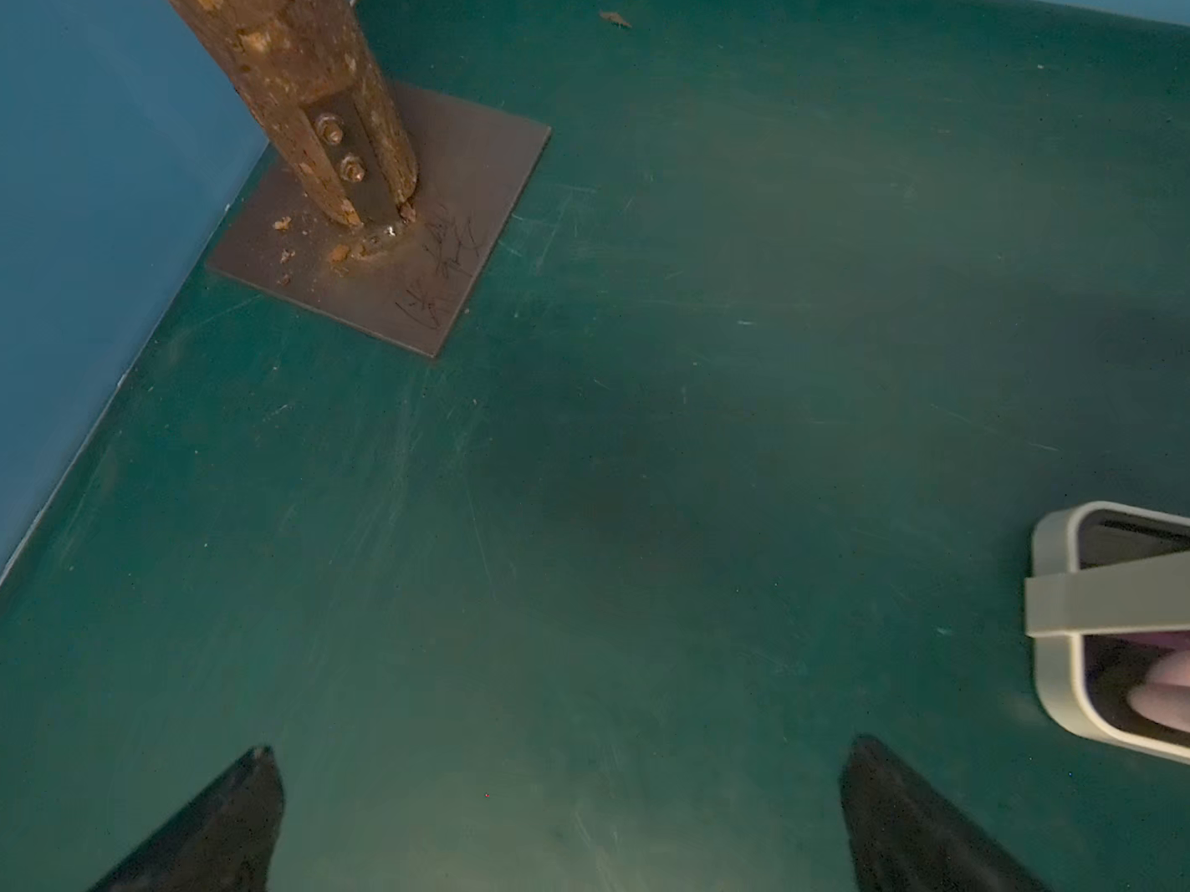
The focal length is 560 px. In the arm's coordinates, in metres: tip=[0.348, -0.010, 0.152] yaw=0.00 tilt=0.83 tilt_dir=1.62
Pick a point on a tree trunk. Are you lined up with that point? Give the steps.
Tree trunk: at (288, 17)
Going straight down, the gripper lands at: (573, 700)
Error right in the image ≈ -0.094 m
Error up in the image ≈ 0.207 m
Image right, in the arm's axes = (cos(yaw), sin(yaw)) = (cos(0.00), sin(0.00)) = (1.000, 0.000)
Image up, in the arm's axes = (-sin(yaw), cos(yaw)) = (0.000, 1.000)
Move = error right * image right + error up * image up = -0.094 * (1.000, 0.000) + 0.207 * (0.000, 1.000) = (-0.094, 0.207) m
New position = tip + move = (0.348, -0.010) + (-0.094, 0.207) = (0.254, 0.197) m
Distance to move = sqrt((-0.094)^2 + 0.207^2) = 0.227 m
Lined up (within 0.02 m)? 0.227 >= 0.02, so no
